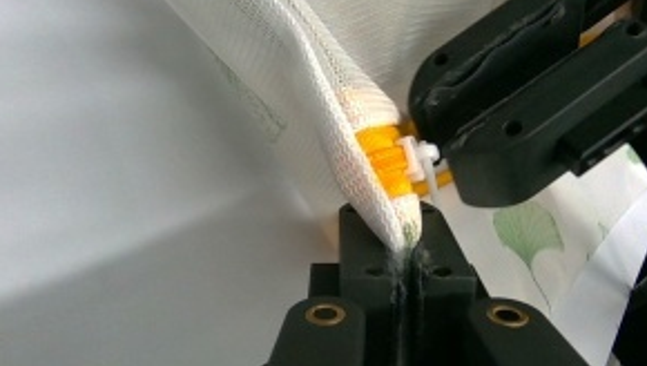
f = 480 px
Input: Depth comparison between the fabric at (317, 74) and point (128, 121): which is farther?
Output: point (128, 121)
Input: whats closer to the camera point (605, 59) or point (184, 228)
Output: point (605, 59)
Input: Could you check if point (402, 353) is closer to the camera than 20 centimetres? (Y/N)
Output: Y
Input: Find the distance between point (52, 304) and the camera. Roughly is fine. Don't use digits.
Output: ten centimetres
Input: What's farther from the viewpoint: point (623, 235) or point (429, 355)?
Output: point (623, 235)
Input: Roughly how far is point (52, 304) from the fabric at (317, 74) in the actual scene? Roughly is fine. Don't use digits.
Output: seven centimetres
